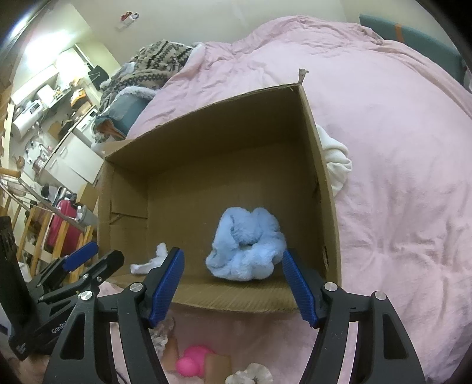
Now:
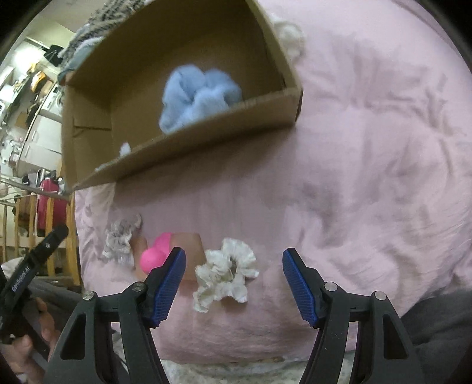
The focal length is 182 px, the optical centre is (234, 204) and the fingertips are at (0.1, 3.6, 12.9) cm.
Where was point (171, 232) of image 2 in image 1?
[205, 348]
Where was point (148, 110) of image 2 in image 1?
[189, 220]
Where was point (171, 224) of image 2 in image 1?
[204, 338]
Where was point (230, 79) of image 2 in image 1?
[278, 228]
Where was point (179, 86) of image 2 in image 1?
[230, 233]
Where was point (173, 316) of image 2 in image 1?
out of view
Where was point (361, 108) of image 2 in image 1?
[385, 254]
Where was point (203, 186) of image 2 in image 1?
[238, 317]
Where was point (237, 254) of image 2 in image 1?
[259, 376]
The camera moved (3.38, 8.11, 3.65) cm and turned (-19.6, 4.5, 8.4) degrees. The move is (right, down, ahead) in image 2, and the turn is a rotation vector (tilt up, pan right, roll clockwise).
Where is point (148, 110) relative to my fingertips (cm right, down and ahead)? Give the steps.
Same point in image 1: (189, 220)
Lens distortion: too large to triangulate
Depth by eye ≈ 21.5 cm
Right of the camera ≈ -12.4 cm
Down from the camera ≈ -13.7 cm
From the fingertips = (right, down, depth) − fingertips = (-12.4, -13.7, 21.5) − (0.1, 3.6, 12.9) = (-12.5, -17.3, 8.6) cm
Between the fingers? no
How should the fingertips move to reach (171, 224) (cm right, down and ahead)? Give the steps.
Same point in image 1: (204, 338)
Lens distortion: too large to triangulate
Depth by eye ≈ 18.8 cm
Right of the camera ≈ -6.8 cm
Down from the camera ≈ 2.1 cm
From the fingertips = (right, down, depth) − fingertips = (-6.8, 2.1, 18.8) − (0.1, 3.6, 12.9) = (-6.9, -1.5, 5.9) cm
Between the fingers? no
